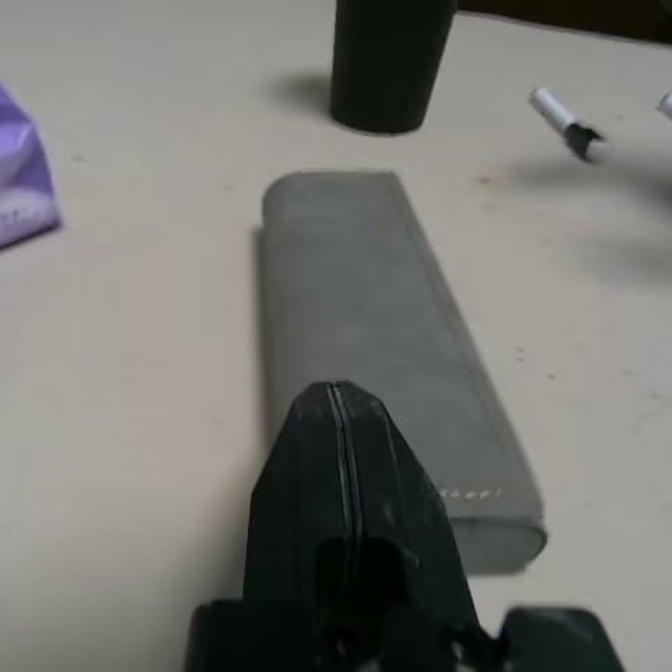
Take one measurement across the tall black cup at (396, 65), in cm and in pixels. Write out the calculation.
Physical size ≈ 6.0 cm
Opposite edges: (333, 61), (438, 68)
Apparent size = √((438 - 333)² + (68 - 61)²) = 105 px
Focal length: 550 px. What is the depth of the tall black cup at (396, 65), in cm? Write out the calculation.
Depth = focal length · physical size / apparent size = 550 · 6.0 / 105 = 31.4 cm
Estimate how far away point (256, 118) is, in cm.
33.6
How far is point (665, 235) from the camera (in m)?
0.26
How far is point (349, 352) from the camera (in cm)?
13.9
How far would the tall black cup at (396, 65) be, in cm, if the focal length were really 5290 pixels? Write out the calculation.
Depth = focal length · physical size / apparent size = 5290 · 6.0 / 105 = 302.3 cm
